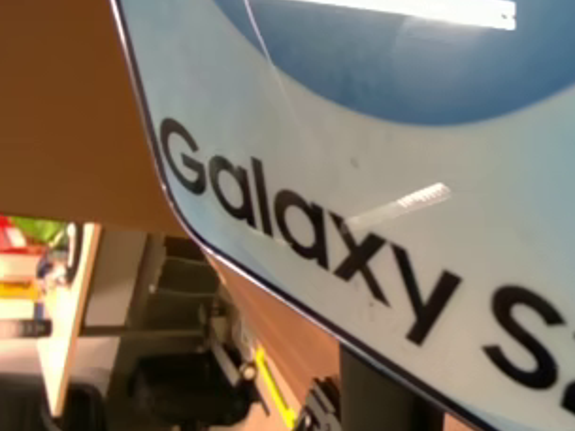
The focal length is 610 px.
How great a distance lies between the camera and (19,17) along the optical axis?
715mm

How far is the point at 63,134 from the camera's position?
2.568 feet

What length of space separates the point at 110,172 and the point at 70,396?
1.838m

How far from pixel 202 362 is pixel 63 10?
2.076 metres

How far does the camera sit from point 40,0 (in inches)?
28.13

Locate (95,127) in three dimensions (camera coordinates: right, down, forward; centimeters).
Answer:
(-22.6, -10.5, 79.3)

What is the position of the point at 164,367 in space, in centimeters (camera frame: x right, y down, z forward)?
(-48.0, 61.9, 254.6)

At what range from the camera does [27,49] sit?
0.730 m

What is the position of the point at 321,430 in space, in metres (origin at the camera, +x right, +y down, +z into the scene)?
(0.031, 0.192, 0.537)

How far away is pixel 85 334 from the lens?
2469 millimetres

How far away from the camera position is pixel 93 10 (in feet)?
2.416

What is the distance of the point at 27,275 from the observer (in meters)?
2.376

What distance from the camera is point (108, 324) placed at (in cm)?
256.9

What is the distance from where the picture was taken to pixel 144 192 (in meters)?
0.857
